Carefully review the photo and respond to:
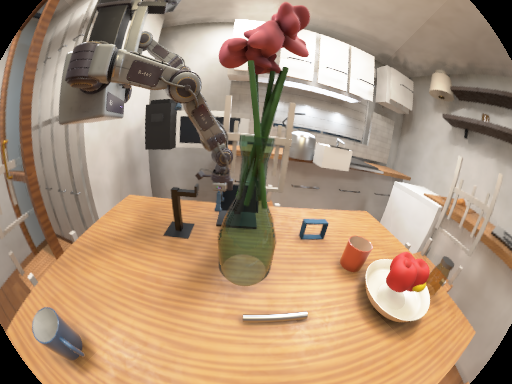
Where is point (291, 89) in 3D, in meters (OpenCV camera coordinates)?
(0.456, -1.315, 1.926)

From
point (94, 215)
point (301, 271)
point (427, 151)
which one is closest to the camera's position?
point (301, 271)

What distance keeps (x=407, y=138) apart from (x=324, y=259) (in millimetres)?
3029

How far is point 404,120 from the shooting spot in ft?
6.80

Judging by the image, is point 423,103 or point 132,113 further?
point 423,103

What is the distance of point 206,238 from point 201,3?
7.791ft

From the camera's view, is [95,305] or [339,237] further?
[339,237]

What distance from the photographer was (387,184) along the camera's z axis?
192.1 centimetres

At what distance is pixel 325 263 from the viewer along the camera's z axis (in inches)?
20.44

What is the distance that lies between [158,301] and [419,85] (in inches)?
148.66

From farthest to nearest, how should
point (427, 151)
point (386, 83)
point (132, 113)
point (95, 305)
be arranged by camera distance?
point (427, 151) → point (386, 83) → point (132, 113) → point (95, 305)

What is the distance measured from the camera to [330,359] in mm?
218

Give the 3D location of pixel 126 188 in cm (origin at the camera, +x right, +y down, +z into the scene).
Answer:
(-136.8, -3.7, 147.7)

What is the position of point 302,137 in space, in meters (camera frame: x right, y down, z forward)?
(0.395, -0.463, 1.388)

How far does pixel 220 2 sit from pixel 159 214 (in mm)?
2239

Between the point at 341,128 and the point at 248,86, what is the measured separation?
1.40m

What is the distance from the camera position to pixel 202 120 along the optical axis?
1.454 feet

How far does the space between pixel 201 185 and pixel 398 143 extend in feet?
11.22

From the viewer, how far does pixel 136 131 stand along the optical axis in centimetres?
152.4

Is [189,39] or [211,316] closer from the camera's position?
[211,316]

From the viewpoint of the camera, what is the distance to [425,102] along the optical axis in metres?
1.52

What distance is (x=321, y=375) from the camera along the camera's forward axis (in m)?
0.18

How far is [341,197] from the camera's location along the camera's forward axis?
6.371 feet
